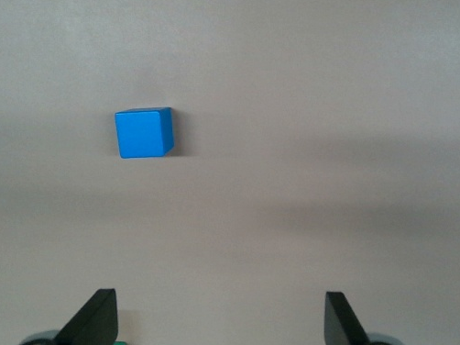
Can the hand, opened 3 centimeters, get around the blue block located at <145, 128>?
no
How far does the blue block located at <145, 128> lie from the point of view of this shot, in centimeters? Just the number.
37
